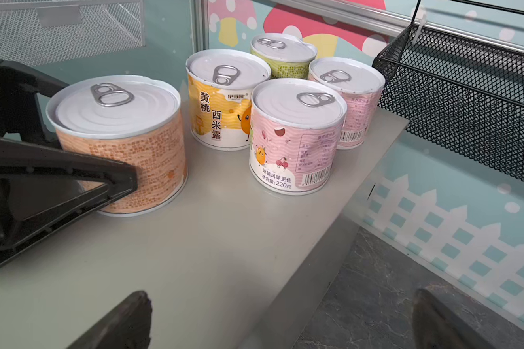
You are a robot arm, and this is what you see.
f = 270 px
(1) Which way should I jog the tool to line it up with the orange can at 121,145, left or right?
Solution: Left for the orange can at 121,145.
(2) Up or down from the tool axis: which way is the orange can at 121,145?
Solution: Go up.
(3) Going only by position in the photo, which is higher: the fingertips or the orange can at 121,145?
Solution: In the photo, the orange can at 121,145 appears higher than the fingertips.
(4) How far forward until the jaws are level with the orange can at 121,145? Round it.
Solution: Around 3 in to go.
